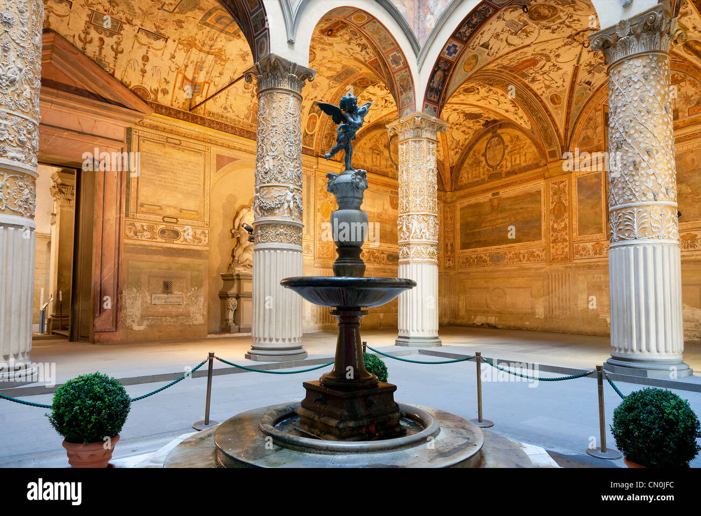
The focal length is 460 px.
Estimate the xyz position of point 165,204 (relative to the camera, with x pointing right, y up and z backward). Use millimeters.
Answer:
(-5228, 1499, -13070)

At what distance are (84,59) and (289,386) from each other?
33.2ft

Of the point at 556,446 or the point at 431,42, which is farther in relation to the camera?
the point at 431,42

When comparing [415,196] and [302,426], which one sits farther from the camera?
[415,196]

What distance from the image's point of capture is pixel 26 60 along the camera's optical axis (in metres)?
5.94

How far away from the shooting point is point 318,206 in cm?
1653

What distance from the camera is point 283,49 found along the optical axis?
9.15m

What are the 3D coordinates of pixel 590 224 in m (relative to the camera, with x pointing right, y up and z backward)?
(8.06, 1.13, -15.58)

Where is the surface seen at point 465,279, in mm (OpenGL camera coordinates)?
(4910, -936, -19844)

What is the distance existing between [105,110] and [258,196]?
19.6 feet

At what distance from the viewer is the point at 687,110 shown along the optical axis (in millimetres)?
13625

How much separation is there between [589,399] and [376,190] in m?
13.4

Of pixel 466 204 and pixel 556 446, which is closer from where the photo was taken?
pixel 556 446

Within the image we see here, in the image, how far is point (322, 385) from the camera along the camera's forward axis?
4.05m

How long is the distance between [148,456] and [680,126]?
16.2 metres

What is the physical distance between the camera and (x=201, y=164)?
45.5ft

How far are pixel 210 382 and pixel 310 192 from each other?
39.5ft

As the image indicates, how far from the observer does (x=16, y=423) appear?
4723 millimetres

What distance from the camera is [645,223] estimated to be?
7.39 meters

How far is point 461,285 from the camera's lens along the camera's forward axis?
65.5 ft

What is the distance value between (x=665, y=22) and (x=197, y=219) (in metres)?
11.7
